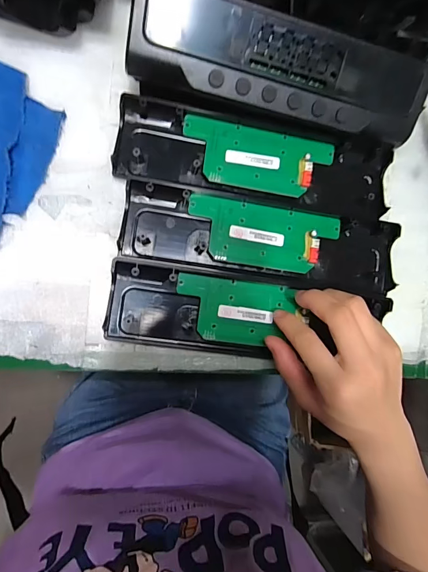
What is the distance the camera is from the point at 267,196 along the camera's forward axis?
32.6cm

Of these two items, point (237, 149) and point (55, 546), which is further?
point (237, 149)

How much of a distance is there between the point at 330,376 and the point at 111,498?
8.56 inches

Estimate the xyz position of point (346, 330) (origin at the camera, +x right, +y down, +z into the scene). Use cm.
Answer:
(9.2, 3.1, 24.7)

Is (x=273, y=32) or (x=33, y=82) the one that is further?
(x=33, y=82)

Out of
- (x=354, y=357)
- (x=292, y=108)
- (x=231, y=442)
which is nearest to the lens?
(x=354, y=357)

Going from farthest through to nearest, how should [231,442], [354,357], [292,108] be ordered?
1. [231,442]
2. [292,108]
3. [354,357]

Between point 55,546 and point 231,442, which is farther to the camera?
point 231,442

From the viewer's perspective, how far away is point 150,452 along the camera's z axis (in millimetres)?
393

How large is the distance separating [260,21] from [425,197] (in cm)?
22.4

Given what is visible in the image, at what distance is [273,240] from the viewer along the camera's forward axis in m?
0.317

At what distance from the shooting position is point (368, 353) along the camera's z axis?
0.813ft

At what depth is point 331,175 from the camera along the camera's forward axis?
339 mm

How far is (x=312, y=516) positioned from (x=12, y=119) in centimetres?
121.1

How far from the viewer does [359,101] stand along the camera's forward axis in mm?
294

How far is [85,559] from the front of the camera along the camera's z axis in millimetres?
241

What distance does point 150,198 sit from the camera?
0.309 m

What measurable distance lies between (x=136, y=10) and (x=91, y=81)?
79 mm

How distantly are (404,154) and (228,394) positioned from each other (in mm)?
338

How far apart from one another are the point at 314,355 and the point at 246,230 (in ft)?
0.399

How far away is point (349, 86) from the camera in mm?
290

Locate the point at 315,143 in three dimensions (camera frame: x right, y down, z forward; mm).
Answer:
(94, -131, 330)

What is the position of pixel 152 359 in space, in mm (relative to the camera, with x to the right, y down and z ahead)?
(-54, 64, 313)
